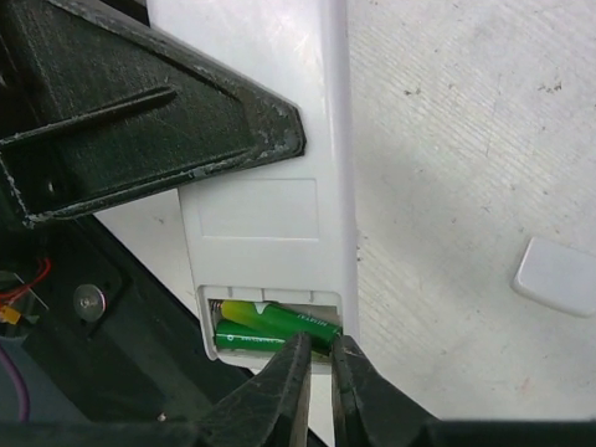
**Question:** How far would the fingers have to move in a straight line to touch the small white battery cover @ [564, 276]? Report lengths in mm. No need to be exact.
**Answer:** 197 millimetres

